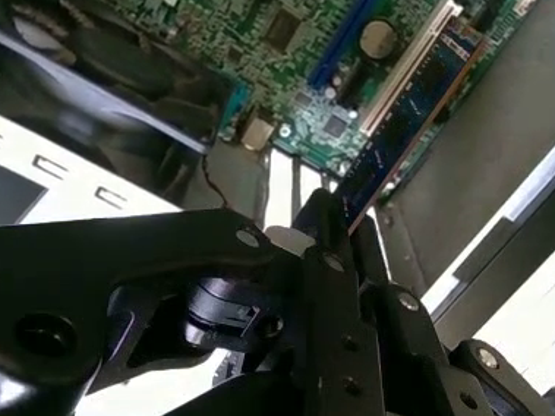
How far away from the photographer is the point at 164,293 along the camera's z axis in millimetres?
95

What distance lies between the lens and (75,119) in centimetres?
20.8

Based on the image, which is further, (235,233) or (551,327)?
(551,327)

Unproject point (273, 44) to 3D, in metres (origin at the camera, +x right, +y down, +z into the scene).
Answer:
(-0.002, -0.092, 0.334)

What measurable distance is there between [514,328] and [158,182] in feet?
1.114

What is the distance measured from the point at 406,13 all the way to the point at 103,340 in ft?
0.959

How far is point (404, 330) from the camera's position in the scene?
0.355 feet

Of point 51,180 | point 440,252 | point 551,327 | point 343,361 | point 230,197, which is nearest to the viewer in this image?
point 343,361

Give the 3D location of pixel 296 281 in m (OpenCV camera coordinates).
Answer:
(0.004, 0.014, 0.111)

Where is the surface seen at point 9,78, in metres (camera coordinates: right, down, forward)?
(-0.091, -0.044, 0.206)

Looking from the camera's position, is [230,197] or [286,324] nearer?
[286,324]

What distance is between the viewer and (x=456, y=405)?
0.084 m

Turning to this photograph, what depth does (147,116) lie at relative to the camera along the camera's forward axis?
20.7 centimetres

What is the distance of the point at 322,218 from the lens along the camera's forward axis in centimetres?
14.3

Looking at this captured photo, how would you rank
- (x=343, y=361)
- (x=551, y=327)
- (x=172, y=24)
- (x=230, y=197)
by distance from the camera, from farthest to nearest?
(x=551, y=327) > (x=172, y=24) > (x=230, y=197) > (x=343, y=361)

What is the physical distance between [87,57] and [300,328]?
0.550 feet

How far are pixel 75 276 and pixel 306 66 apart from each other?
10.81 inches

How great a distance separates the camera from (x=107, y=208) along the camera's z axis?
20.8 centimetres

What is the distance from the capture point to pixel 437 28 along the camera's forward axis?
1.026ft

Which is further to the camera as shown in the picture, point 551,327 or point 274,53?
point 551,327

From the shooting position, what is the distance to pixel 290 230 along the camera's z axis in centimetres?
13.4

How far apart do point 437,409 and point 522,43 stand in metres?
0.282

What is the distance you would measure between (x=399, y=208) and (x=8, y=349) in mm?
313
